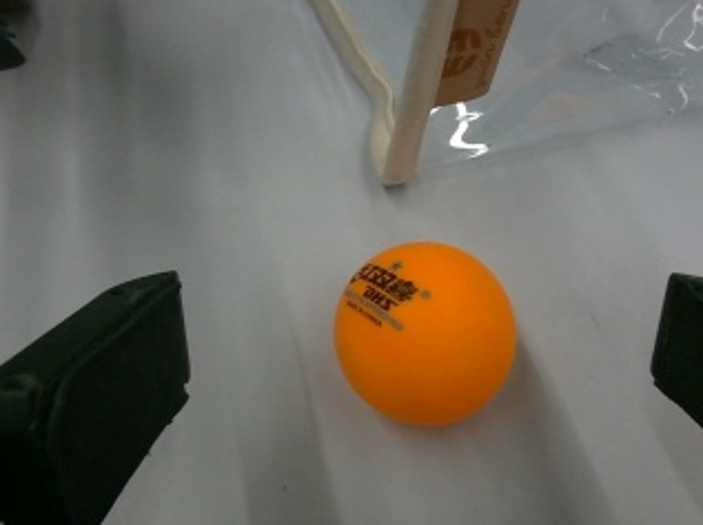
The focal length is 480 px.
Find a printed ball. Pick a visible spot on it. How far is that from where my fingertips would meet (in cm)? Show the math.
Where the fingertips would meet: at (416, 286), depth ≈ 11.2 cm
Printed ball: at (424, 331), depth ≈ 9.0 cm
Ahead = object depth - fingertip depth = 9.0 - 11.2 = -2.2 cm
Right of the fingertips ≈ 0.0 cm
Down from the fingertips ≈ 0.7 cm
Distance = √(ahead² + right² + down²) = √((-2.2)² + 0.0² + 0.7²) = 2.3 cm
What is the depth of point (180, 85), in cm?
17.1
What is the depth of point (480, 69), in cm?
11.7
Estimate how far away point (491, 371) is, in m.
0.094
